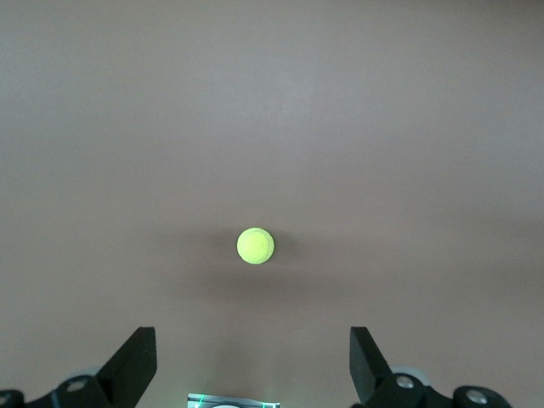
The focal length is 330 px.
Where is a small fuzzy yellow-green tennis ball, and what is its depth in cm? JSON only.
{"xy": [256, 242], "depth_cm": 57.1}
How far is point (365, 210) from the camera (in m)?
0.612
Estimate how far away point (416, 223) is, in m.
0.616
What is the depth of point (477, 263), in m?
0.629
